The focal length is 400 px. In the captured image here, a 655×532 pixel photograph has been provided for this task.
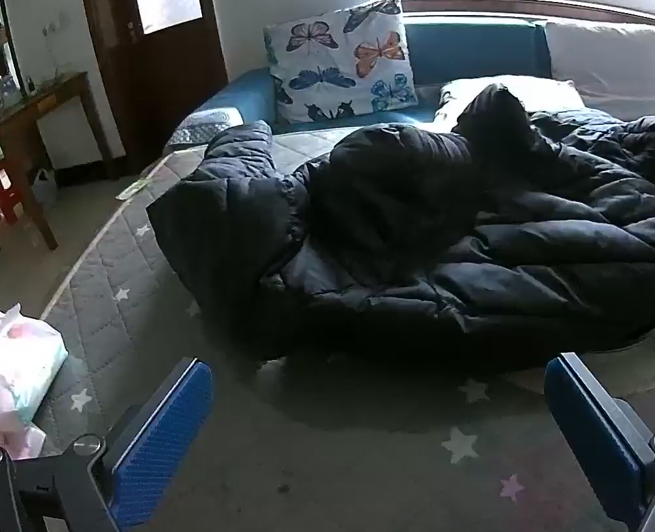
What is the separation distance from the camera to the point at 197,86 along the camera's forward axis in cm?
231.3

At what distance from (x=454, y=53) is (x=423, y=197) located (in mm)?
1724

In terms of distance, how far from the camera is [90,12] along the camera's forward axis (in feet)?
6.391

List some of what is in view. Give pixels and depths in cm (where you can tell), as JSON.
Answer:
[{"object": "large black puffer coat", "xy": [442, 236], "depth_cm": 30.3}, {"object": "white pillow", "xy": [606, 53], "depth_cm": 135.6}, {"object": "pink tissue pack", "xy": [8, 368]}, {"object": "butterfly pillow", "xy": [344, 60], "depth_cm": 167.1}]

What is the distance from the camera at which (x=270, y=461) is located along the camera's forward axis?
0.287 meters

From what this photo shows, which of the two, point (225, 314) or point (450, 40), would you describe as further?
point (450, 40)

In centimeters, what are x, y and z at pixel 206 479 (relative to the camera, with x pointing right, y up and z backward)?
(-10.1, -17.0, -27.9)

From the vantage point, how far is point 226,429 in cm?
31.4

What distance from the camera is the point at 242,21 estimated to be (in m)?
1.913

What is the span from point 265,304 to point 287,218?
0.220ft

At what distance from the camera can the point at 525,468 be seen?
240 millimetres

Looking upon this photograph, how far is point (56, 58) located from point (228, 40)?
1492mm

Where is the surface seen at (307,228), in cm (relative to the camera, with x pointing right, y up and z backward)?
(-1.6, 2.9, -31.8)

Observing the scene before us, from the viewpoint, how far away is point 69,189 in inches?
106.06

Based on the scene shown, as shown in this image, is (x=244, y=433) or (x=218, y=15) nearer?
(x=244, y=433)

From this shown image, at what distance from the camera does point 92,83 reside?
90.37 inches

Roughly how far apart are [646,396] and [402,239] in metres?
0.256

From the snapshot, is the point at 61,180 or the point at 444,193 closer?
the point at 444,193
